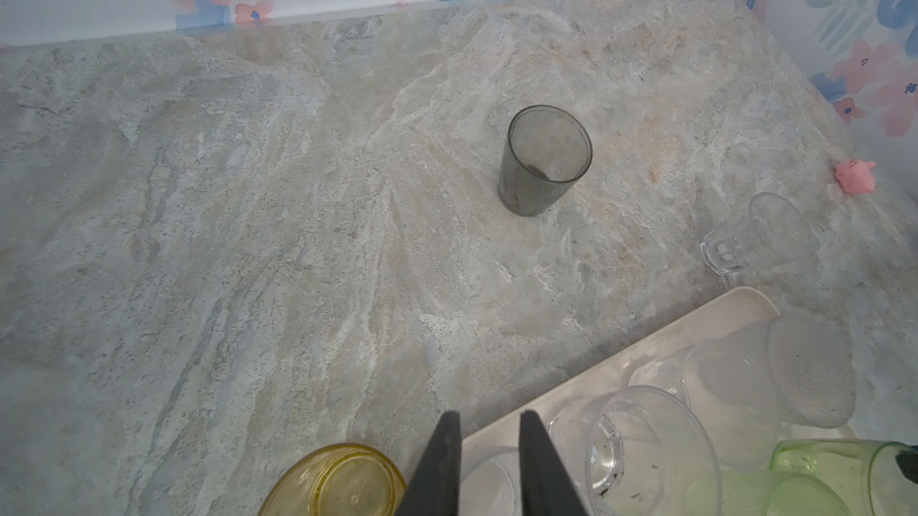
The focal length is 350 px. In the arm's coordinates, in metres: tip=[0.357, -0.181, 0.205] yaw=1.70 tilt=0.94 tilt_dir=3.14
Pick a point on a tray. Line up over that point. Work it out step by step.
Tray: pixel (743, 307)
Spot straight below the gripper: (442, 421)
Gap right in the image: about 0.302 m
Gap up in the image: about 0.095 m
Image right, in the arm's axes = (cos(yaw), sin(yaw)) = (cos(1.70), sin(1.70)) = (-0.129, 0.992)
Image up, in the arm's axes = (-sin(yaw), cos(yaw)) = (-0.992, -0.129)
Move = gap right * image right + gap up * image up = 0.302 * (-0.129, 0.992) + 0.095 * (-0.992, -0.129) = (-0.133, 0.287) m
Goal = tip + move = (0.357, -0.181) + (-0.133, 0.287) = (0.224, 0.106) m
Length of the move = sqrt((-0.133)^2 + 0.287^2) = 0.316 m
Lined up before the move (within 0.02 m)? 0.316 >= 0.02, so no
